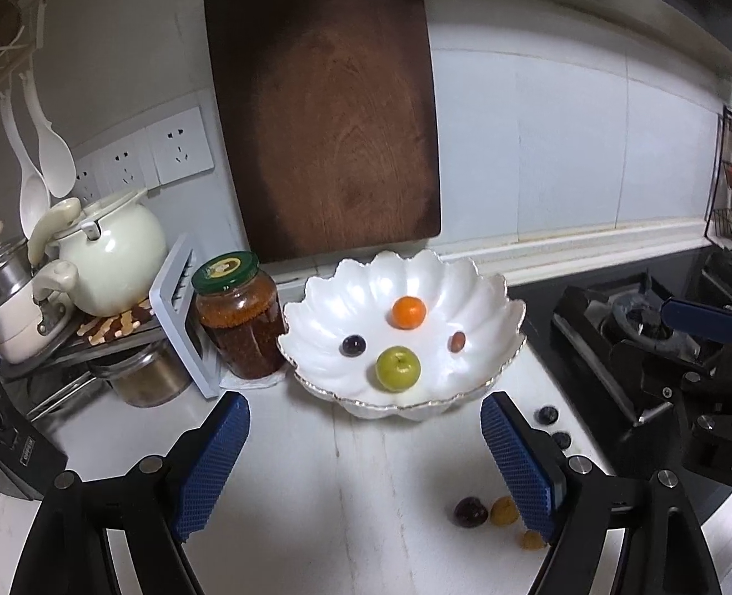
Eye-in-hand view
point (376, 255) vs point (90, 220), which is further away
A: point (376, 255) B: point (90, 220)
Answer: A: point (376, 255)
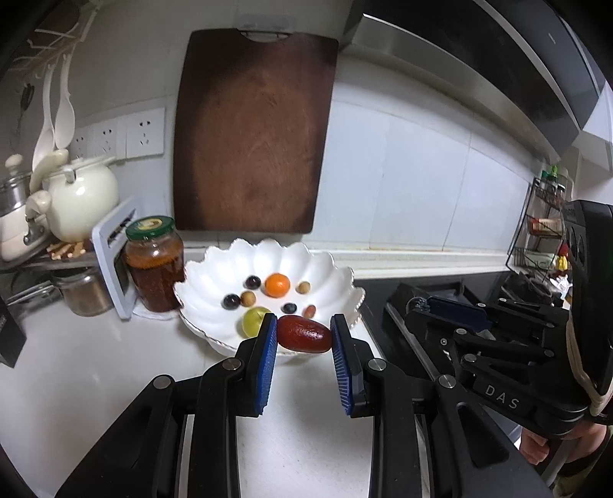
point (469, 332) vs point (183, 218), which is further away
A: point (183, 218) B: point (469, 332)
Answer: A: point (183, 218)
